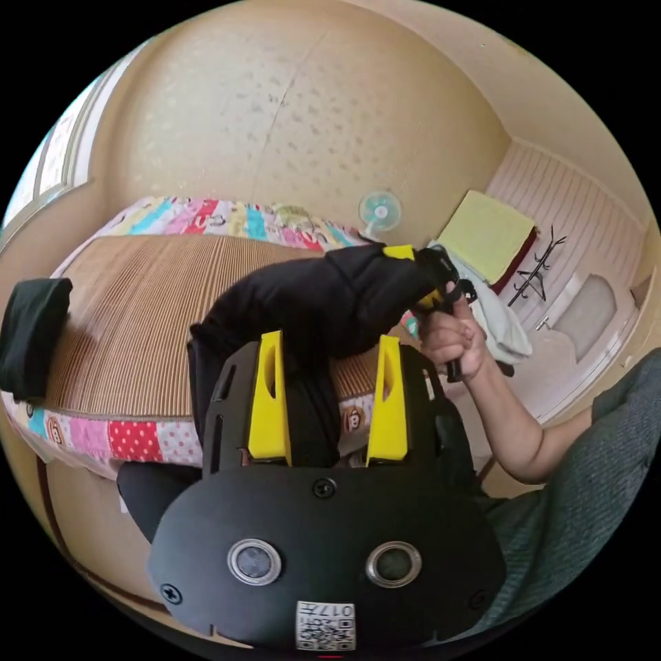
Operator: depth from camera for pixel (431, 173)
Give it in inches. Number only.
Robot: 63
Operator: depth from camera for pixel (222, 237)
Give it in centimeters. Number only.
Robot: 81
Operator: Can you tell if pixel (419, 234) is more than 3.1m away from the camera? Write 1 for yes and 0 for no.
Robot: 0
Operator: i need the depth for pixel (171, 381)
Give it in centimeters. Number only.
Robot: 33
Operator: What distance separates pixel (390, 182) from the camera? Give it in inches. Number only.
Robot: 63
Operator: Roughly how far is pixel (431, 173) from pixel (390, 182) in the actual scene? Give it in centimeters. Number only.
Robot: 60
